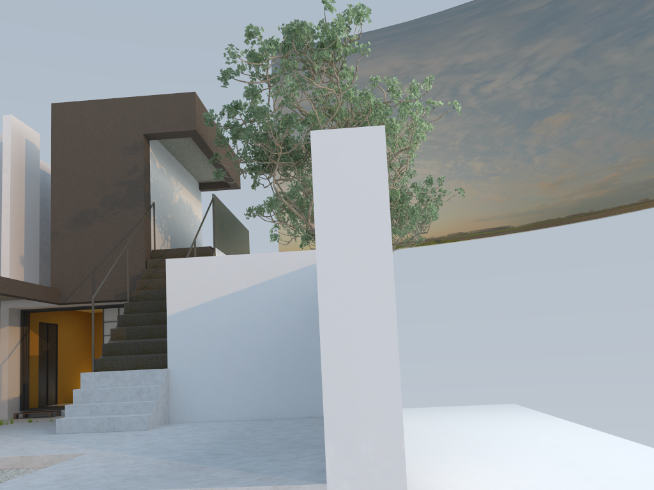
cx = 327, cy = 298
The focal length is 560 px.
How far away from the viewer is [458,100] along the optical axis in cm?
2076

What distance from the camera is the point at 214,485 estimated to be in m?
3.56

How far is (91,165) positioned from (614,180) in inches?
595

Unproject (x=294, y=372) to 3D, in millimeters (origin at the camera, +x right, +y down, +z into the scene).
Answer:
(-440, 1000, 7542)

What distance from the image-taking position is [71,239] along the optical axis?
33.5 ft

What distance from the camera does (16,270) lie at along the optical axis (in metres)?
10.8

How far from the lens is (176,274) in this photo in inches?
307

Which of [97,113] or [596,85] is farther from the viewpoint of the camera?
[596,85]

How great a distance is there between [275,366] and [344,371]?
417 centimetres

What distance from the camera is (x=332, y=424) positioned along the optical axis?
11.4ft

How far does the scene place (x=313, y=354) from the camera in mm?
7551

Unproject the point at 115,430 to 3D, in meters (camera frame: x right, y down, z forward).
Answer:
(-2.58, 1.61, 6.87)

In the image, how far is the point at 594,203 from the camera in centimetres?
1791

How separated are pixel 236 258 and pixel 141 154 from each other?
12.8 feet

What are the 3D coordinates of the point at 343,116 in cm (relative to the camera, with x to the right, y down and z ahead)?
(26, -290, 899)

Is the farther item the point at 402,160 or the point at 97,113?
the point at 402,160

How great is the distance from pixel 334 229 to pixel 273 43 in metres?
5.58

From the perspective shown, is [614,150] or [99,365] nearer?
[99,365]

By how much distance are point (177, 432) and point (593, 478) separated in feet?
15.8

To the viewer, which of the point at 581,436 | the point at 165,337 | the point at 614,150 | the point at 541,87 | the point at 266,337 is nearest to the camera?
the point at 266,337

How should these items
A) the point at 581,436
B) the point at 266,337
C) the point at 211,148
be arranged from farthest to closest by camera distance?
the point at 211,148 > the point at 581,436 > the point at 266,337

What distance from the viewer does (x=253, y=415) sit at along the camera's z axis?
296 inches

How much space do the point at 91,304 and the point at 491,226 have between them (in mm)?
14115
